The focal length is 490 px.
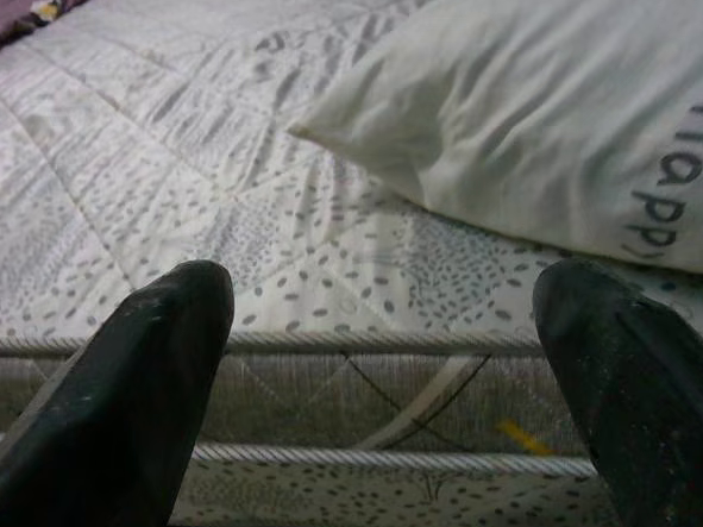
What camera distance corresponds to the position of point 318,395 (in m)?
0.263

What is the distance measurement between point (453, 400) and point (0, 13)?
1184 millimetres

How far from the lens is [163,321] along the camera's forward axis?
0.070 metres

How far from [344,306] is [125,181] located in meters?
0.264

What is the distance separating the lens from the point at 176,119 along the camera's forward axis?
512 mm

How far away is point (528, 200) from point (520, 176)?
1.5 cm

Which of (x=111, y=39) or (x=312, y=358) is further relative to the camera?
(x=111, y=39)

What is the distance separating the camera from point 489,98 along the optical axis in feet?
0.803

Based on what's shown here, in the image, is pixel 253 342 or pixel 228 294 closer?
pixel 228 294

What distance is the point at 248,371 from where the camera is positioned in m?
0.268

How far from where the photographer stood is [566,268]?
0.308ft

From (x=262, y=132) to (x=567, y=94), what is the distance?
299 millimetres

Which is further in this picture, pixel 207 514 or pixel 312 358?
pixel 207 514

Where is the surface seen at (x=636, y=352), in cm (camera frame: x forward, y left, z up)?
(6.7, -4.0, -1.2)

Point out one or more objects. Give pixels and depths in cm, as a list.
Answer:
- pillow [566, 105]: 22.2 cm

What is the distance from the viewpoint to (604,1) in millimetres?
217

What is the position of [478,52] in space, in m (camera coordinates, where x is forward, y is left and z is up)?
(0.245, -0.065, 0.107)

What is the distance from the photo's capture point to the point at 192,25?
0.784 meters
